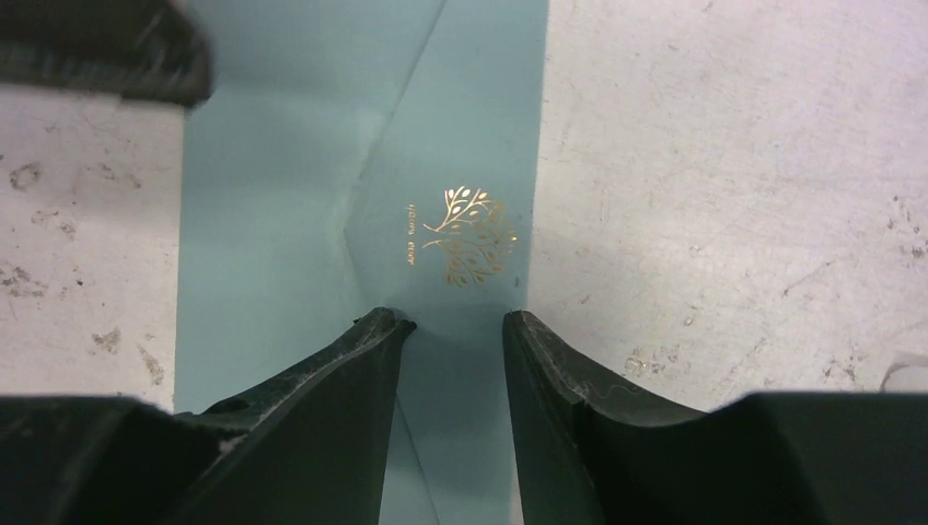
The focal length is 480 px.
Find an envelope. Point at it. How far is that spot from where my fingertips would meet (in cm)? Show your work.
Where the fingertips would meet: at (450, 320), depth ≈ 14.9 cm
Envelope: at (362, 133), depth ≈ 15.0 cm
Ahead = object depth − fingertip depth = 15.0 − 14.9 = 0.1 cm
Right of the fingertips ≈ -2.8 cm
Down from the fingertips ≈ -5.9 cm
Straight-line distance = √(ahead² + right² + down²) = √(0.1² + (-2.8)² + (-5.9)²) = 6.5 cm
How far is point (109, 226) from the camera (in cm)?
14.6
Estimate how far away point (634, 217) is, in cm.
15.7
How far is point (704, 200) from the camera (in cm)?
15.9
